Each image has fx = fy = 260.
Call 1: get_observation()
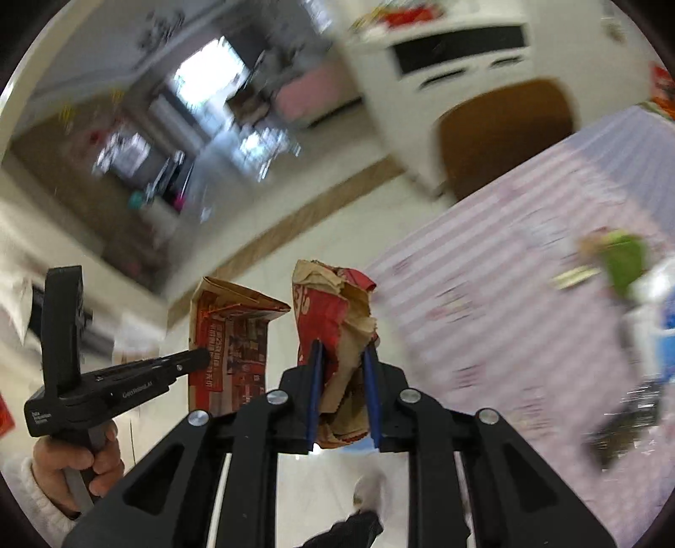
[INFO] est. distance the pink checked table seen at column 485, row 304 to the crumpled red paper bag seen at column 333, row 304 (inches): 8
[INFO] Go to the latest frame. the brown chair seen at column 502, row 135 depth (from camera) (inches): 13
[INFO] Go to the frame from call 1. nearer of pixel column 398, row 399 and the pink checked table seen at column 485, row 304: pixel column 398, row 399
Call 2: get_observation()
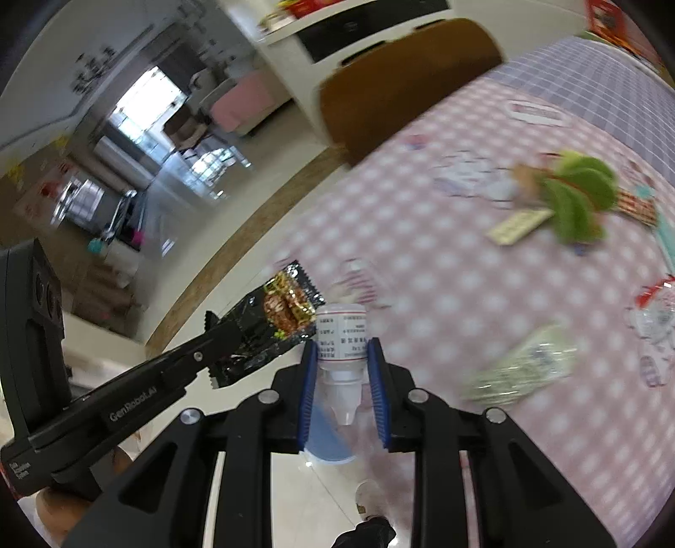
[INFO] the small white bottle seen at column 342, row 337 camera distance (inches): 5
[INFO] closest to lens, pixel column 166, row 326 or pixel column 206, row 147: pixel column 166, row 326
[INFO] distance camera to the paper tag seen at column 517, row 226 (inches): 6
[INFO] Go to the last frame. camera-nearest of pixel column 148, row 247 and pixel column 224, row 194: pixel column 224, row 194
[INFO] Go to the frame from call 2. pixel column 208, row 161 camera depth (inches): 102
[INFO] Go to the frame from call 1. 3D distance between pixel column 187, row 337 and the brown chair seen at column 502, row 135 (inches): 75
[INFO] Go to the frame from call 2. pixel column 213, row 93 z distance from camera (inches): 107
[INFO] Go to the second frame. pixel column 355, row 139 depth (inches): 11
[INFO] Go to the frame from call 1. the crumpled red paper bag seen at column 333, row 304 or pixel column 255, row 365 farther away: pixel column 255, row 365
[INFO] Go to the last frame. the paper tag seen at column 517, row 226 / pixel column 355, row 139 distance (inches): 8
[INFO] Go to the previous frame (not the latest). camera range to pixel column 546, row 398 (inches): 6
